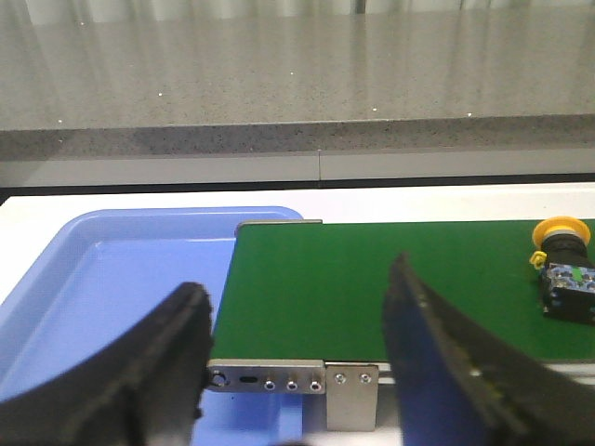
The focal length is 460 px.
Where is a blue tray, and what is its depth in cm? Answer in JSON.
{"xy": [110, 265], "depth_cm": 48.4}
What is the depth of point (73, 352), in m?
0.389
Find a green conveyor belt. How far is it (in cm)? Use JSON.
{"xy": [307, 285], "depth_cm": 35.2}
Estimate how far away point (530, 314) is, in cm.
32.1
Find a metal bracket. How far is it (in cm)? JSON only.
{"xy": [351, 383], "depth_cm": 29.7}
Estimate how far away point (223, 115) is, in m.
0.579
